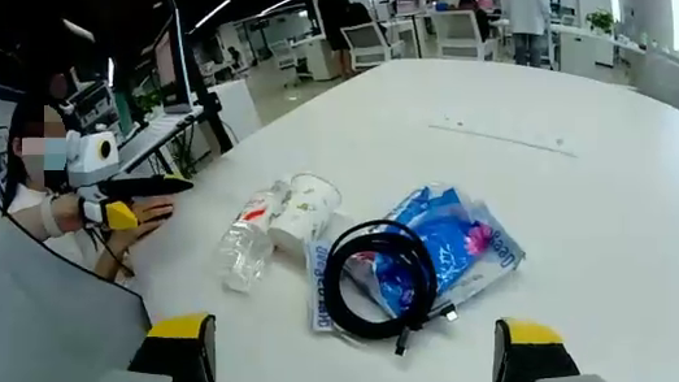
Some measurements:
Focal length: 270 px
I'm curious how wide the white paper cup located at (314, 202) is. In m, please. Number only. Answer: 0.051
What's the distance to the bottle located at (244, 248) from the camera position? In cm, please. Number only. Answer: 29.0
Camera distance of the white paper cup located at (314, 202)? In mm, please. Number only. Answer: 315
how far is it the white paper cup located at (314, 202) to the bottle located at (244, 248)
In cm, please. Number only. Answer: 9.8
